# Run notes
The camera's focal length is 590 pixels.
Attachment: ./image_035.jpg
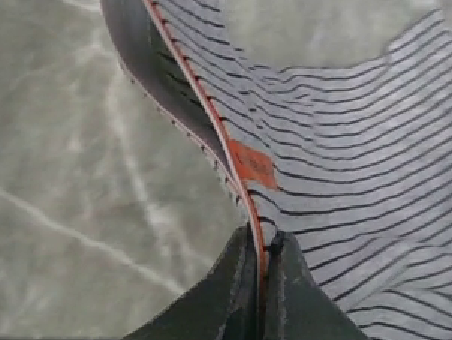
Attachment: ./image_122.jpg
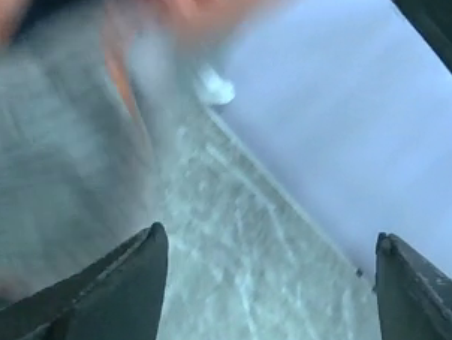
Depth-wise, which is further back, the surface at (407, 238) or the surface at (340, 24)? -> surface at (407, 238)
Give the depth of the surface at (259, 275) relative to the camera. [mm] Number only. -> 575
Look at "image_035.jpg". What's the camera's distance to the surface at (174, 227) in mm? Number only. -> 309
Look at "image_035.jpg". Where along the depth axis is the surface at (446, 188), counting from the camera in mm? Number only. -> 274
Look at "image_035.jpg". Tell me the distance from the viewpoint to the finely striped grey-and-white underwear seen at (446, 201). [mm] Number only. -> 271
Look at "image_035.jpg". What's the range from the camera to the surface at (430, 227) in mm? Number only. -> 268
